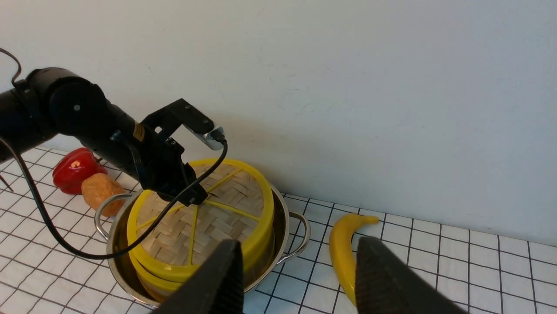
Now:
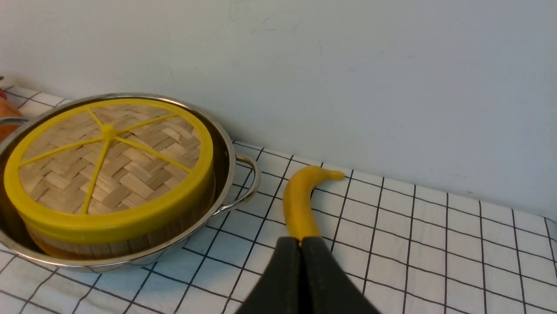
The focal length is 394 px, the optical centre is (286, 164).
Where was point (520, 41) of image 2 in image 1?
[509, 115]
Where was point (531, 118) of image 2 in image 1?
[530, 169]
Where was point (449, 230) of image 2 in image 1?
[471, 264]
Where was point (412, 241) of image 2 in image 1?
[439, 276]
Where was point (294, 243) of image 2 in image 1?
on the gripper
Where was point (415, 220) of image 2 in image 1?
[441, 256]
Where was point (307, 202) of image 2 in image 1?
[348, 246]
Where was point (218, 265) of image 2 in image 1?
[282, 303]
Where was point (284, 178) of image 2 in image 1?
[329, 225]
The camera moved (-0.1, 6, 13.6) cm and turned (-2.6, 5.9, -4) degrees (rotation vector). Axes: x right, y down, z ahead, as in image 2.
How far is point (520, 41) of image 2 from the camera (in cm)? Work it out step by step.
Same point in image 1: (509, 115)
Lens distortion: small
With the camera's turn undone = (509, 115) rotated by (2.6, -5.9, 4) degrees = (463, 113)
Disparity in y = 113 − 41 = 72 px
Pixels from centre = 113 − 164 = -51 px
Depth = (focal length × move down − pixels from centre × move ahead) / disparity = (394 × 6 − (-51) × 13.6) / 72 = (2364 − (-693.6)) / 72 = 3057.6 / 72 = 42.5 cm
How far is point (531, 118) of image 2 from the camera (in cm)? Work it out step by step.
Same point in image 1: (530, 169)
Lens distortion: small
With the camera's turn undone = (530, 169) rotated by (2.6, -5.9, 4) degrees = (477, 166)
Disparity in x = 477 − 531 = -54 px
Pixels from centre = 477 − 286 = 191 px
Depth = (focal length × move right − pixels from centre × move ahead) / disparity = (394 × (-0.1) − 191 × 13.6) / (-54) = (-39.4 − 2597.6) / (-54) = -2637 / (-54) = 48.8 cm
